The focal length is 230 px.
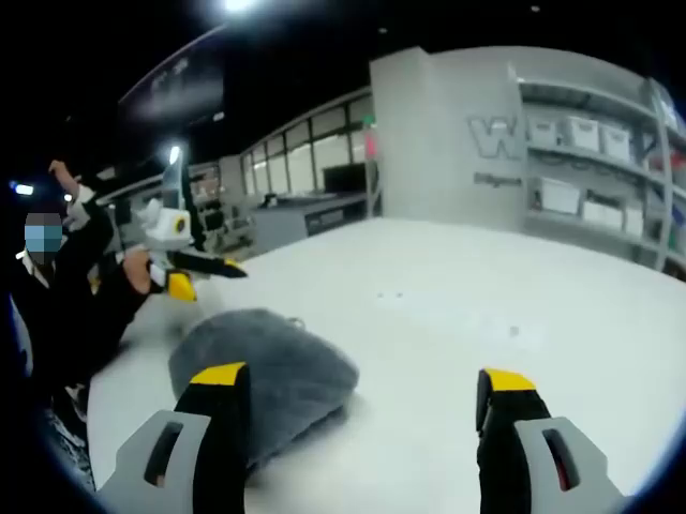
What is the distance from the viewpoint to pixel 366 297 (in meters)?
0.397

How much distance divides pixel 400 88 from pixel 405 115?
0.374m

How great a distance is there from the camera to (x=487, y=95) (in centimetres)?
158.0

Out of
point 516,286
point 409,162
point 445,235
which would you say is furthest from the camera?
point 409,162

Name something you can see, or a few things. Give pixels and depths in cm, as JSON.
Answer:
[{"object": "towel", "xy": [268, 359], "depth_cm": 19.0}]

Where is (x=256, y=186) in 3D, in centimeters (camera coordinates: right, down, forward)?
(-288.2, -229.5, 568.3)

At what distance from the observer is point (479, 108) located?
170.4 cm

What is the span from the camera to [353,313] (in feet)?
1.161

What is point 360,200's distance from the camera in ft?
8.675

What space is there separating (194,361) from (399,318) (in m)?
0.278

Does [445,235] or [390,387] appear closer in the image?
[390,387]

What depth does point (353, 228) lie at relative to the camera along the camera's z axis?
90.1 cm

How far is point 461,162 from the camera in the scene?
209.4 cm

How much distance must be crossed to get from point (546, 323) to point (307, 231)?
2.131 meters

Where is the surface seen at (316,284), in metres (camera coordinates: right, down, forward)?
(-0.086, 0.034, 0.462)

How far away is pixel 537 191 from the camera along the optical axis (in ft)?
4.860

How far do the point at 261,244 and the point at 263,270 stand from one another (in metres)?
2.457

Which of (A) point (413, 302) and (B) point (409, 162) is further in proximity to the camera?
(B) point (409, 162)
